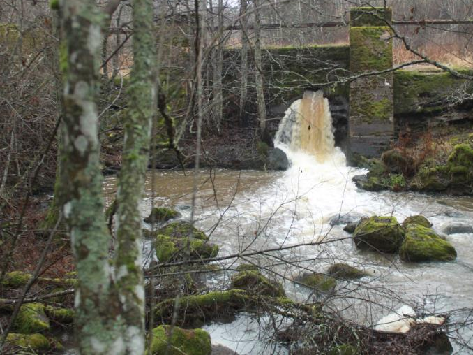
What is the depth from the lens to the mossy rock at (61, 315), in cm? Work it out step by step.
Edge pixels: (45, 311), (74, 316)
Real size across the view ≈ 30.2 cm
Size in the image = √((74 - 45)² + (316 - 311)²) = 29 px
Focal length ≈ 500 px
Depth = focal length · real size / size in the image = 500 · 30.2 / 29 = 520.7 cm
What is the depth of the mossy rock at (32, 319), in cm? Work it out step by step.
Edge pixels: (14, 325), (50, 325)
Real size across the view ≈ 34.5 cm
Size in the image = 50 - 14 = 36 px
Depth = focal length · real size / size in the image = 500 · 34.5 / 36 = 479.2 cm
